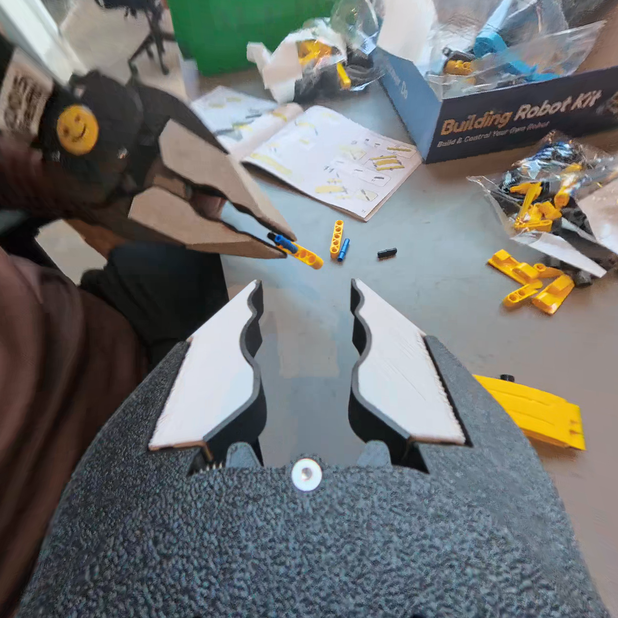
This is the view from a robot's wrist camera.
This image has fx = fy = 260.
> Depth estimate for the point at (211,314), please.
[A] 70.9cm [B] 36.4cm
[B]
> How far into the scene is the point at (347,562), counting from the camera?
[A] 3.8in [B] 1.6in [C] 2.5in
[B]
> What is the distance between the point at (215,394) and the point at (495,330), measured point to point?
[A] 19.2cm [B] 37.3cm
[A]
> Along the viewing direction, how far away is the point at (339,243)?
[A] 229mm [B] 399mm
[A]
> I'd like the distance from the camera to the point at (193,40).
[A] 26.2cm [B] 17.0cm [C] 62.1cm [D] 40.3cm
[D]
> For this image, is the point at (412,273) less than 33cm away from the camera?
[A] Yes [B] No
[A]
